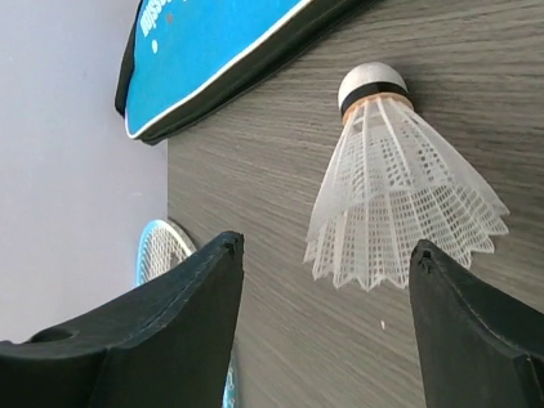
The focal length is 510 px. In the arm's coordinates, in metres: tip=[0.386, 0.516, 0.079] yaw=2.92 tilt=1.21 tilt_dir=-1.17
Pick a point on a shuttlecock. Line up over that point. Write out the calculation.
Shuttlecock: at (429, 202)
Spot straight below the gripper: (451, 240)
Error right in the picture: about 0.000 m
Error up in the picture: about 0.013 m
Picture right, in the arm's axes = (cos(yaw), sin(yaw)) = (cos(2.92), sin(2.92)) = (-0.976, 0.220)
Picture up, in the arm's axes = (-sin(yaw), cos(yaw)) = (-0.220, -0.976)
Move = error right * picture right + error up * picture up = 0.000 * (-0.976, 0.220) + 0.013 * (-0.220, -0.976) = (-0.003, -0.013) m
New position = tip + move = (0.386, 0.516) + (-0.003, -0.013) = (0.383, 0.503) m
Distance to move = sqrt((-0.003)^2 + (-0.013)^2) = 0.013 m
Lined up before moving (within 0.02 m)? 0.013 < 0.02, so yes
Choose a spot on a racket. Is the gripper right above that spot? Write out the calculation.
Racket: at (166, 245)
Spot straight below the gripper: (451, 240)
Error right in the picture: about -0.316 m
Error up in the picture: about -0.033 m
Picture right, in the arm's axes = (cos(yaw), sin(yaw)) = (cos(2.92), sin(2.92)) = (-0.976, 0.220)
Picture up, in the arm's axes = (-sin(yaw), cos(yaw)) = (-0.220, -0.976)
Move = error right * picture right + error up * picture up = -0.316 * (-0.976, 0.220) + (-0.033) * (-0.220, -0.976) = (0.316, -0.037) m
New position = tip + move = (0.386, 0.516) + (0.316, -0.037) = (0.702, 0.479) m
Distance to move = sqrt(0.316^2 + (-0.037)^2) = 0.318 m
Lined up (within 0.02 m)? 0.318 >= 0.02, so no
